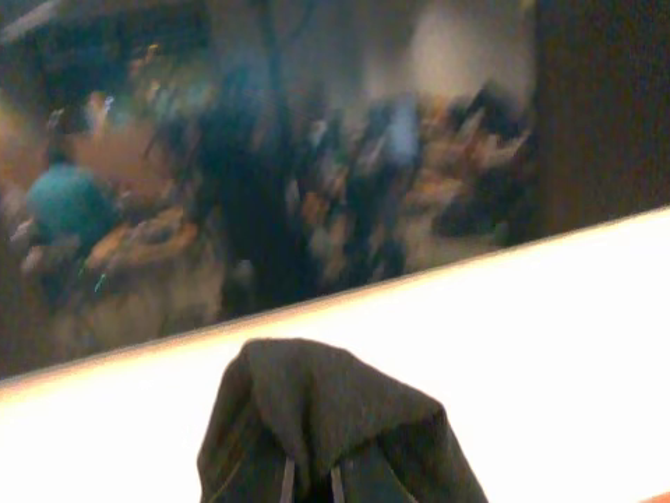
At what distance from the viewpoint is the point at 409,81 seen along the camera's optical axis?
1.504 feet

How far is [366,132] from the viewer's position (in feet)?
1.51

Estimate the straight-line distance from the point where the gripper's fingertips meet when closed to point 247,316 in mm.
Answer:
395

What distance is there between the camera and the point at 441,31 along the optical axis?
0.45 meters

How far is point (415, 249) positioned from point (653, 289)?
0.31 m

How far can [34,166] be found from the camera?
0.39 meters

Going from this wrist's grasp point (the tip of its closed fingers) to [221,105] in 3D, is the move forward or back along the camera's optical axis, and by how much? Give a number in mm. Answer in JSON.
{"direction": "forward", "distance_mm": 325}

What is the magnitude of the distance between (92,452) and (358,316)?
0.31m

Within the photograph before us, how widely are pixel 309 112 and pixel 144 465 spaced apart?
1.343 ft

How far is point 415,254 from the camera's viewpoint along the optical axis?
0.51 metres

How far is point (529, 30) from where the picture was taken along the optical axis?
1.551ft

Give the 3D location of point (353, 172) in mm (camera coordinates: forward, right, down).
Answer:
(468, 19, -81)

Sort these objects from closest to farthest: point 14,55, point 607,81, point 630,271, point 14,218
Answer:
point 14,55
point 14,218
point 607,81
point 630,271

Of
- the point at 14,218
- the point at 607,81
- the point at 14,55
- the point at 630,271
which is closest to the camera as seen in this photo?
the point at 14,55

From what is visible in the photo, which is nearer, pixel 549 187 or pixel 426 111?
pixel 426 111

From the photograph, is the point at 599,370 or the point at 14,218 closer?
the point at 14,218

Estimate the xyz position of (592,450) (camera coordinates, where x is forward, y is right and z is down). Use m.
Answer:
(0.603, 0.338, 0.262)

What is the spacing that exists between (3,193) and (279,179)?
0.25 meters

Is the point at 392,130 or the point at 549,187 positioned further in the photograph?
the point at 549,187

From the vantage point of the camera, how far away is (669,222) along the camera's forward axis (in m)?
0.56

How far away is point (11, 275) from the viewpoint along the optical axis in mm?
413

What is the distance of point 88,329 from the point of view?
1.454 feet

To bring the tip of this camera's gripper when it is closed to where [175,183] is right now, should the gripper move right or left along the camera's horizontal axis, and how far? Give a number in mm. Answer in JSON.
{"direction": "left", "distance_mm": 149}

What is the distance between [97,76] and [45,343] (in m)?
0.26

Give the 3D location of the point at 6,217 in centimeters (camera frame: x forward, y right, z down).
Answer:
(39.9, -30.0, -3.1)

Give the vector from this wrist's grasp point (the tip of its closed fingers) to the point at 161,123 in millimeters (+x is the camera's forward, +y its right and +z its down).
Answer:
(316, -156, -152)

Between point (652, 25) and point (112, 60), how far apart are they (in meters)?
0.56
